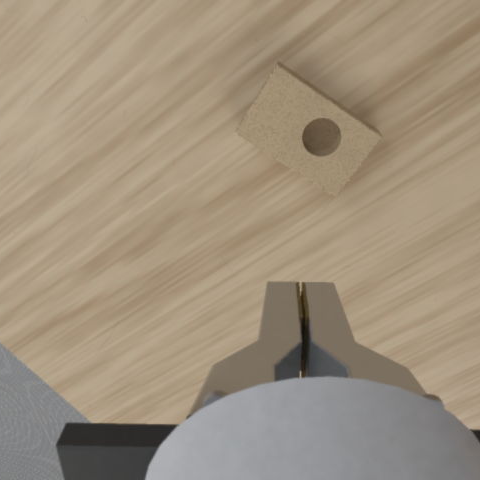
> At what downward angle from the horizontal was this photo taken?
63 degrees
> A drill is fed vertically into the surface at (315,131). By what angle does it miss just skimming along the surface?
90 degrees
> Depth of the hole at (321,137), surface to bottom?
14 mm
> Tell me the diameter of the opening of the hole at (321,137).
19 mm
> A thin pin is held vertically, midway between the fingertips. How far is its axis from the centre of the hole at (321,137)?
21 mm
